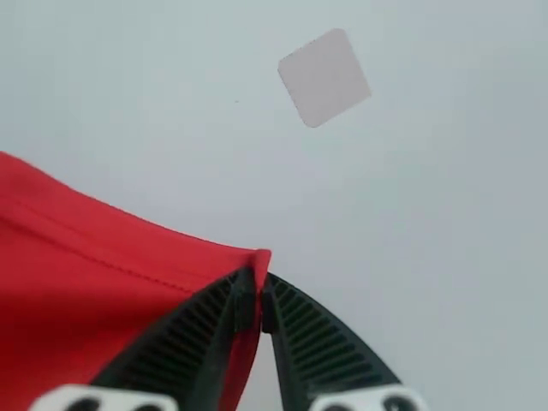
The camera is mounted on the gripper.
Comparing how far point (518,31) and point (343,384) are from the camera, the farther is point (518,31).
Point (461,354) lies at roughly 333 millimetres from the camera.
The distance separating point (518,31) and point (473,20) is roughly 40 millimetres.
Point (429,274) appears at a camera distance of 321 millimetres.
